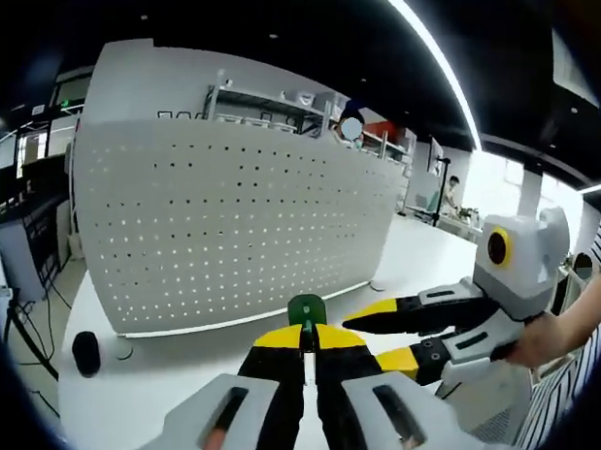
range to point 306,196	0.37 m
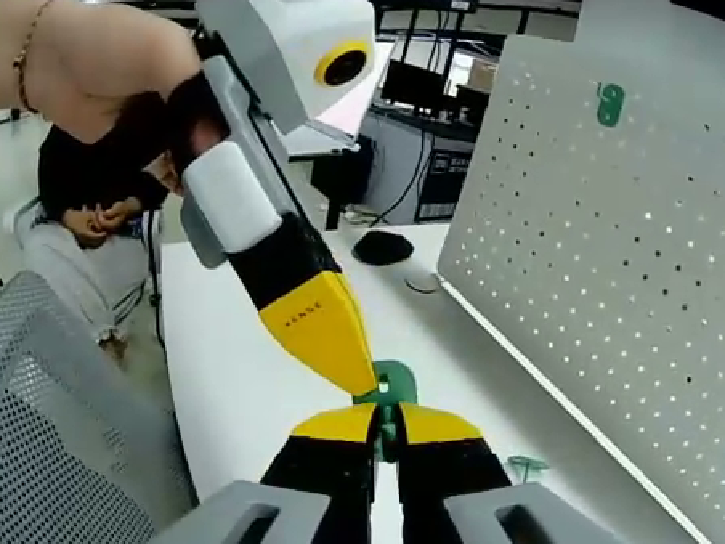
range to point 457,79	3.92 m
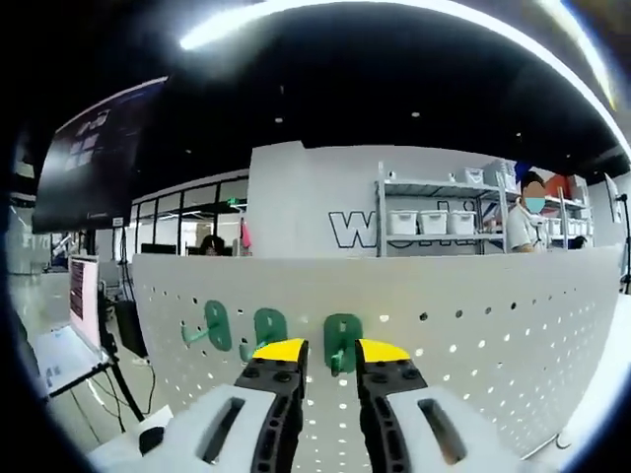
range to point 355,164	2.65 m
